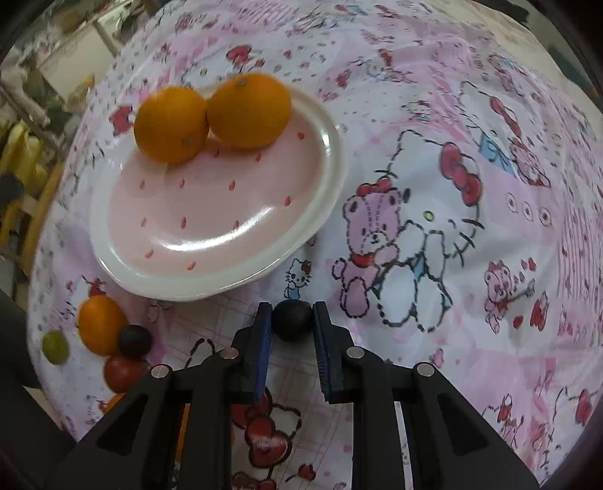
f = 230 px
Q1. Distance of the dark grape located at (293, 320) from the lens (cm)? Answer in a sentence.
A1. The photo places the dark grape located at (293, 320) at a depth of 11.0 centimetres.

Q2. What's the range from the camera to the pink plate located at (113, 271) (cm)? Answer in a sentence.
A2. Judging by eye, the pink plate located at (113, 271) is 11.1 centimetres from the camera.

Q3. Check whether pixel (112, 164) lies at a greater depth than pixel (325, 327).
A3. yes

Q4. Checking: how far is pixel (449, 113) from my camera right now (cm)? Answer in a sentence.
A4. The z-distance from the camera to pixel (449, 113) is 14.7 centimetres.

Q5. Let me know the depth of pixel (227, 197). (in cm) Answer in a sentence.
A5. Pixel (227, 197) sits 15.4 centimetres from the camera.

